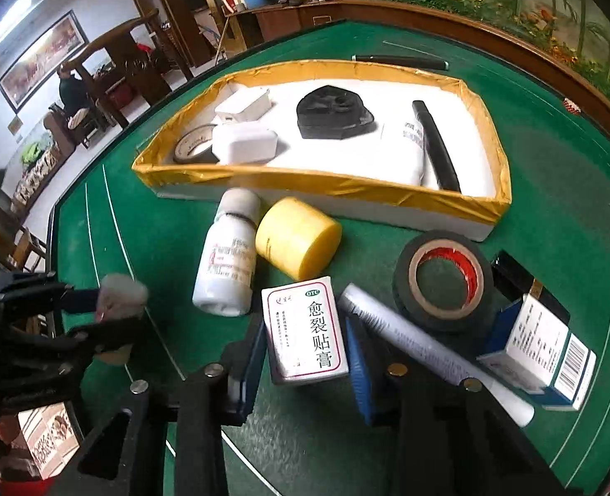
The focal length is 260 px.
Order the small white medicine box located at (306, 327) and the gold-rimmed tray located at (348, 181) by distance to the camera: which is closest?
That's the small white medicine box.
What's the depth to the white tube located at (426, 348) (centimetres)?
Depth: 11.1 cm.
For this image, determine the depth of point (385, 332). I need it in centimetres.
It's about 12.0 cm away.
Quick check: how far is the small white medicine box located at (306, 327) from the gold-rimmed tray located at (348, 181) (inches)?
~3.0 in
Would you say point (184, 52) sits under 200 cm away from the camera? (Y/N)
N
